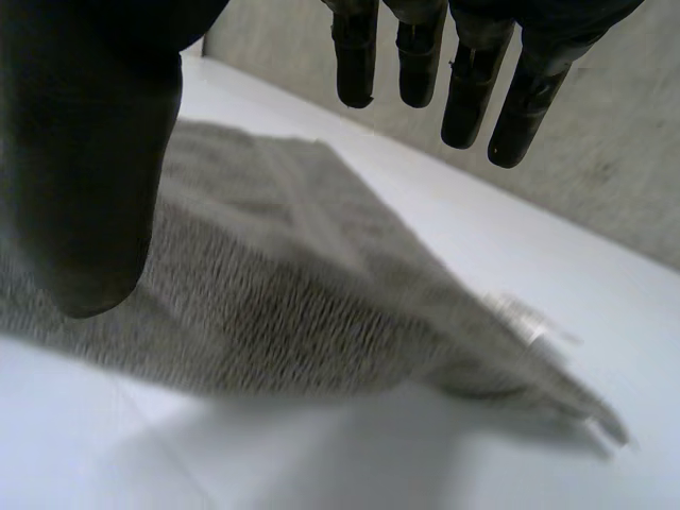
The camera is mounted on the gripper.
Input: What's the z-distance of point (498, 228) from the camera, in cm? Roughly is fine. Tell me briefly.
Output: Point (498, 228) sits 45 centimetres from the camera.
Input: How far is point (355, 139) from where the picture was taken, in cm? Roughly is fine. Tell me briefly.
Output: The z-distance from the camera to point (355, 139) is 62 centimetres.
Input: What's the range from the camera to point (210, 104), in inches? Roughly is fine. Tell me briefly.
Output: Point (210, 104) appears at a camera distance of 24 inches.
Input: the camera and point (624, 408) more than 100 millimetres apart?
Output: yes
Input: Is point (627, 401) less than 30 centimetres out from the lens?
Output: yes
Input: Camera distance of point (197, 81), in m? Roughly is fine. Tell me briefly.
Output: Point (197, 81) has a depth from the camera of 0.71 metres.
